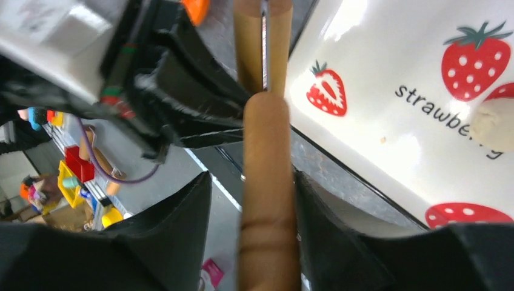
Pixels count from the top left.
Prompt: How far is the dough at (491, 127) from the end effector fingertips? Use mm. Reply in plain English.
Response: Straight-line range from the fingertips to the dough at (491, 127): 214 mm.

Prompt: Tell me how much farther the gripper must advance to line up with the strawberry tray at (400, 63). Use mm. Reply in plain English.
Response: Along the gripper's pointing direction, the strawberry tray lies ahead of the fingertips by 147 mm.

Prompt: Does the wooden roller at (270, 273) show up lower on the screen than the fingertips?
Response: Yes.

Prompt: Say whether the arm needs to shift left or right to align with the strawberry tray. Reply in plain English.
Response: To grasp the strawberry tray, the jaws have to slide right.

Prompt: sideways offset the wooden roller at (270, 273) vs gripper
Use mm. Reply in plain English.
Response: For the fingers to line up with the wooden roller at (270, 273), the hand should shift 7 mm to the right.

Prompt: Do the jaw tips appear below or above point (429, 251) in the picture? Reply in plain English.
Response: In the picture, the jaw tips are above point (429, 251).

